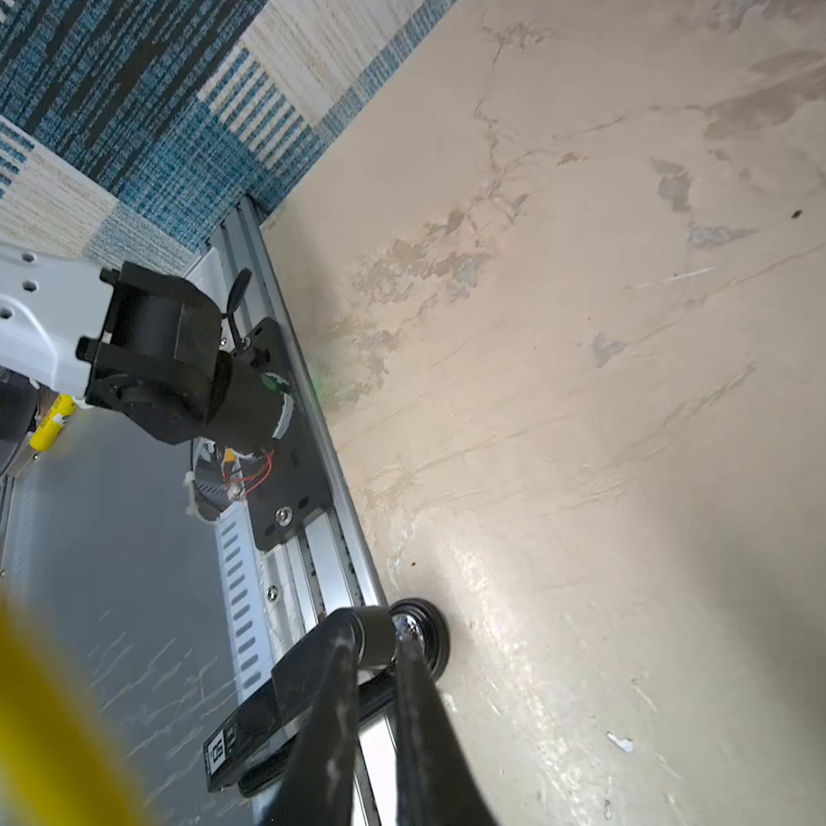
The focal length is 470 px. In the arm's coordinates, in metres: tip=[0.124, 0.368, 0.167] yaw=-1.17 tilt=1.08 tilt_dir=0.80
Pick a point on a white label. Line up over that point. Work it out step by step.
White label: at (217, 752)
Spot straight below the gripper: (575, 667)
Error right in the image ≈ -0.188 m
Error up in the image ≈ -0.038 m
Image right, in the arm's axes = (cos(yaw), sin(yaw)) = (cos(-1.17), sin(-1.17)) = (0.390, -0.921)
Image up, in the arm's axes = (-sin(yaw), cos(yaw)) = (0.921, 0.390)
Move = error right × image right + error up × image up = -0.188 × (0.390, -0.921) + (-0.038) × (0.921, 0.390) = (-0.108, 0.158) m
Goal = tip + move = (0.124, 0.368) + (-0.108, 0.158) = (0.016, 0.526) m
Distance to move = √((-0.108)² + 0.158²) = 0.191 m
Lined up before moving (within 0.02 m)? 0.191 ≥ 0.02, so no
